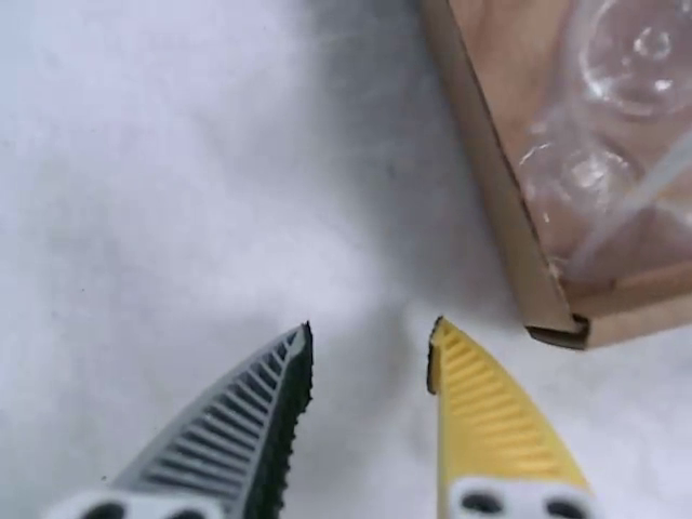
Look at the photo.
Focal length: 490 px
Operator: Which sits further from the lens, the point at (22, 165) or the point at (577, 256)?
Robot: the point at (22, 165)
Operator: What distance is the point at (396, 368) from the camera at? A rough figure will do. Write numbers in words.
Robot: six inches
Operator: Give me the depth of the point at (391, 109). A rough figure will do. Write numbers in words.
Robot: seven inches
